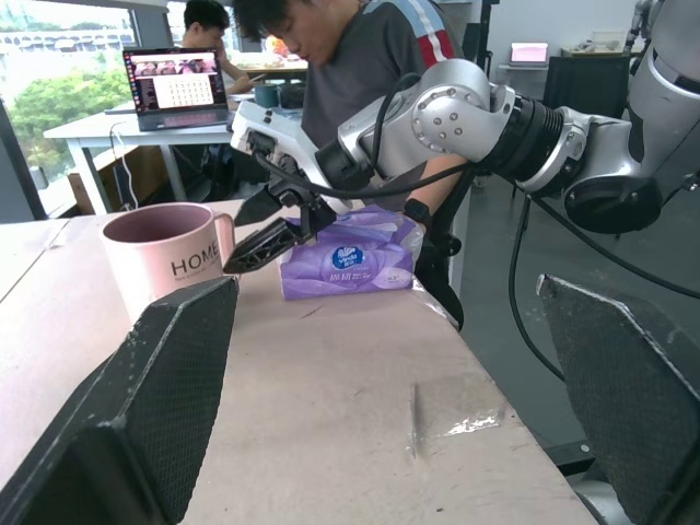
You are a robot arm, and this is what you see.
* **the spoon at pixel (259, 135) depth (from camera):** Not in this picture.
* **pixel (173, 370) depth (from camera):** 6.8 cm.
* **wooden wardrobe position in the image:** Not in frame.
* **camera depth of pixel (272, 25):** 85.0 cm.
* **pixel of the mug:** (164, 263)
